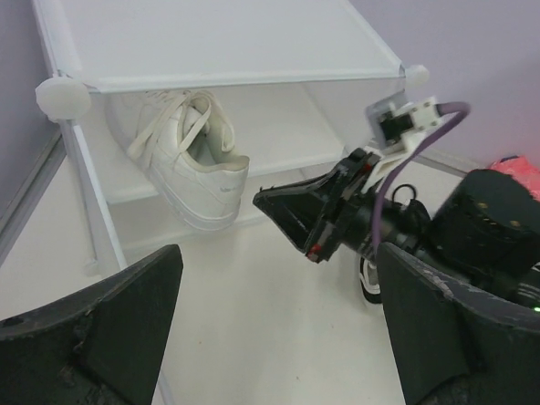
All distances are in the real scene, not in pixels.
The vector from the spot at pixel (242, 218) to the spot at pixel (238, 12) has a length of 32.9 centimetres.
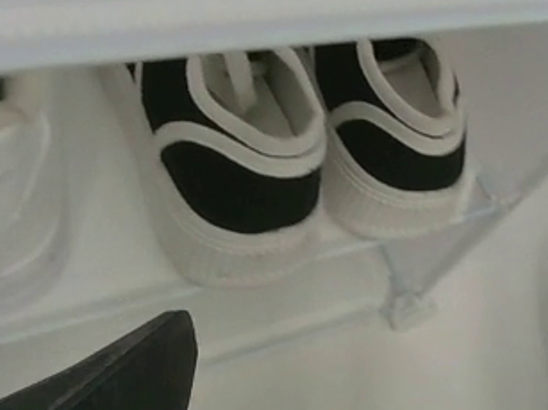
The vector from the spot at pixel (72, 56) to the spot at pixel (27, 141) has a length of 7.0 centimetres.
